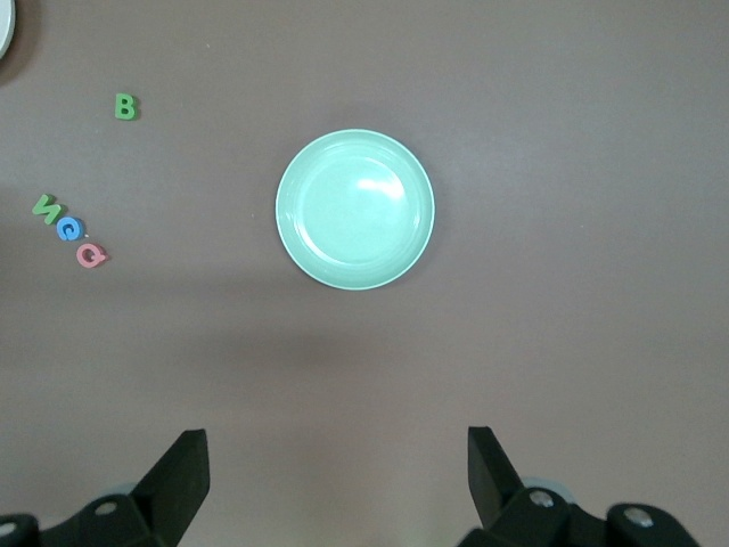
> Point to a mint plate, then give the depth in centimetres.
355,209, 56.6 cm
